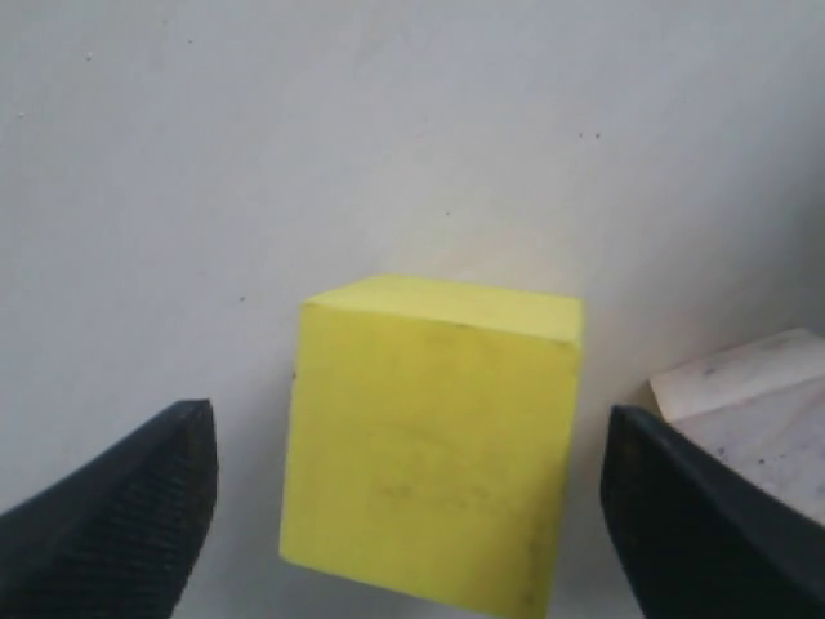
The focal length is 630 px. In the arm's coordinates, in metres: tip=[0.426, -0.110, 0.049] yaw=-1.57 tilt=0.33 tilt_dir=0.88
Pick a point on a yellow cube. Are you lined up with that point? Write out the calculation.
Yellow cube: pixel (433, 396)
Going straight down, the gripper lands at: (427, 435)
Error right in the picture ≈ 0.002 m
Error up in the picture ≈ 0.008 m
Picture right, in the arm's axes = (cos(yaw), sin(yaw)) = (cos(-1.57), sin(-1.57)) = (0.001, -1.000)
Picture up, in the arm's axes = (-sin(yaw), cos(yaw)) = (1.000, 0.001)
Move = error right × picture right + error up × picture up = 0.002 × (0.001, -1.000) + 0.008 × (1.000, 0.001) = (0.008, -0.002) m
Goal = tip + move = (0.426, -0.110) + (0.008, -0.002) = (0.434, -0.112) m
Length of the move = √(0.008² + (-0.002)²) = 0.008 m
Lined up (within 0.02 m)? 0.008 < 0.02, so yes
